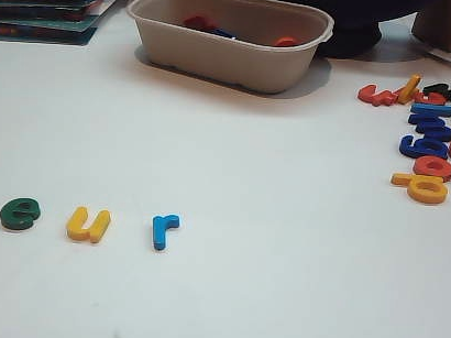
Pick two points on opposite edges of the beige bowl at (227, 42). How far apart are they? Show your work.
Real size ≈ 16.4 cm
Edge pixels: (135, 22), (314, 54)
Apparent size = √((314 - 135)² + (54 - 22)²) = 182 px
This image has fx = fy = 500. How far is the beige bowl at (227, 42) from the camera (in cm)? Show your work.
Distance = focal length × real size / apparent size = 500 × 16.4 / 182 = 45.1 cm
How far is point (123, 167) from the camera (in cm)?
35.3
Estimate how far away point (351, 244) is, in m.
0.29
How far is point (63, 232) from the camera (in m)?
0.30
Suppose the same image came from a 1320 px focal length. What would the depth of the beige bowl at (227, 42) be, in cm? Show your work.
Distance = focal length × real size / apparent size = 1320 × 16.4 / 182 = 118.9 cm
